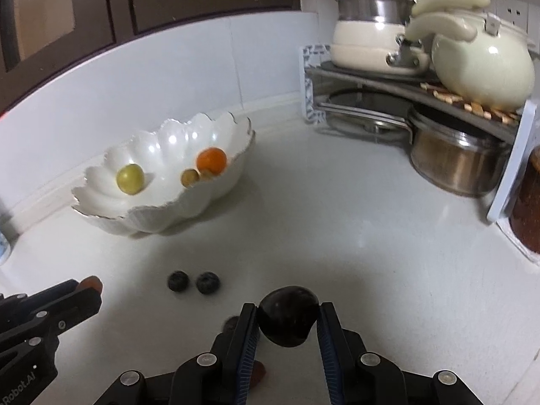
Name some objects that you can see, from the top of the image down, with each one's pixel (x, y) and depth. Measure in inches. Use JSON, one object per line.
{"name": "white scalloped bowl", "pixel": [163, 154], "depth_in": 16.4}
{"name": "stainless steel saucepan", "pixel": [460, 158], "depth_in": 10.9}
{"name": "orange fruit", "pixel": [213, 160], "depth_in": 13.7}
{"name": "green round fruit", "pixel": [130, 179], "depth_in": 13.3}
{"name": "blueberry", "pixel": [178, 281], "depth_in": 9.1}
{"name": "blueberry", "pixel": [208, 283], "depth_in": 9.0}

